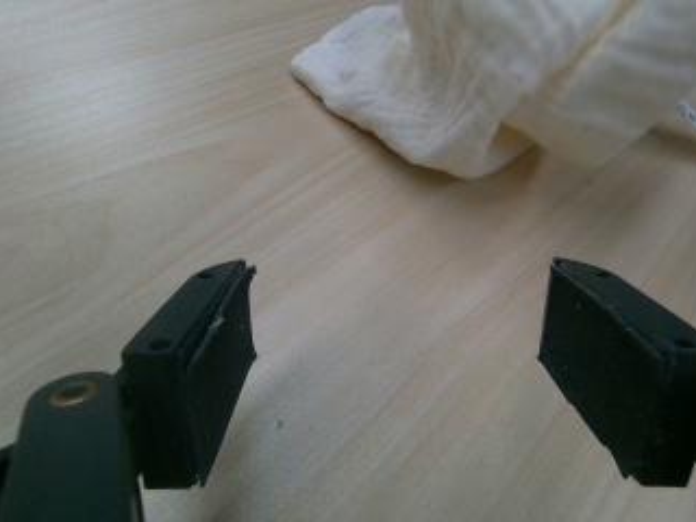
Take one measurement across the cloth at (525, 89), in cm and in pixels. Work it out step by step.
True span ≈ 14.4 cm
Edges: (309, 89), (692, 89)
Span in the image = 692 - 309 = 383 px
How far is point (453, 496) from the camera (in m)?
0.12
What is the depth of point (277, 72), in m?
0.22
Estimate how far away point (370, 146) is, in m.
0.20
